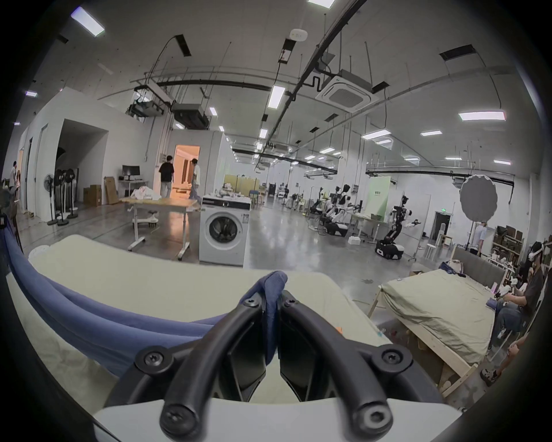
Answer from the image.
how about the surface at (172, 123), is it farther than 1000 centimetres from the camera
No

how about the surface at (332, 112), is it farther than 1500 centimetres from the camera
No

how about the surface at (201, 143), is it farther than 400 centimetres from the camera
Yes

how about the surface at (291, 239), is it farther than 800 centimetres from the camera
No

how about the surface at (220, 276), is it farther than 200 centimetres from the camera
No

